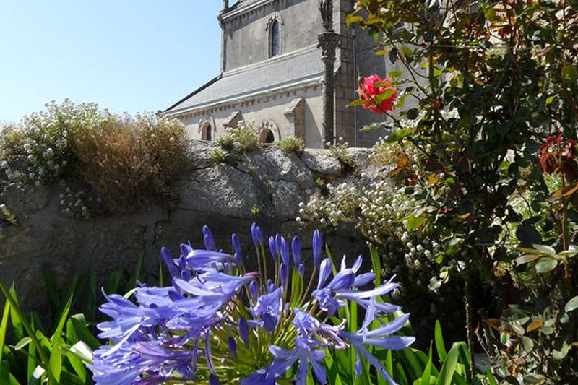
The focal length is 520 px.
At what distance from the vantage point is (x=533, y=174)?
1911mm

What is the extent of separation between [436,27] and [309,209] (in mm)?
2293

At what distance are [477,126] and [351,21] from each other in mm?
772

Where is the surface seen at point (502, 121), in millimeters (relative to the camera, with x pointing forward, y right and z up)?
(2156, 886, 294)

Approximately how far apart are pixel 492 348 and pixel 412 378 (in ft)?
1.43

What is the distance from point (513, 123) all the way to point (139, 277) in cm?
293

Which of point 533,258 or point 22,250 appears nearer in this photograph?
point 533,258

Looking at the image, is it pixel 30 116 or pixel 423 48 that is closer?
pixel 423 48

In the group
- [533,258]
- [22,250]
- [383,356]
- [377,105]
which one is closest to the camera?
[533,258]

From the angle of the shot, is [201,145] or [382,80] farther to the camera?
[201,145]

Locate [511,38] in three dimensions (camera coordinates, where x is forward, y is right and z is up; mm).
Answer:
(2293, 980, 679)

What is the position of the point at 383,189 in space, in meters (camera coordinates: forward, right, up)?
(4.52, 0.82, 0.03)

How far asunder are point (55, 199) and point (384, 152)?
9.57 feet

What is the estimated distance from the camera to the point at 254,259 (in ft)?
14.2

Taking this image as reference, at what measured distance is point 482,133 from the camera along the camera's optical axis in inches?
88.0

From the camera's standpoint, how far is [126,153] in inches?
169

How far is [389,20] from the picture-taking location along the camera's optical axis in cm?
231

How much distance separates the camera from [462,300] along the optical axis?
400cm

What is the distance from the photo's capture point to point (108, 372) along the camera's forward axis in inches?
36.3

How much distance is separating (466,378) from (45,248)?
3.37 meters

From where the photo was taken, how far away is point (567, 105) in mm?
2092

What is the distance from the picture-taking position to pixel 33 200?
4.29m

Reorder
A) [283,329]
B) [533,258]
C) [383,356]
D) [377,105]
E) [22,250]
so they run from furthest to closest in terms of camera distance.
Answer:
[22,250] → [377,105] → [383,356] → [533,258] → [283,329]
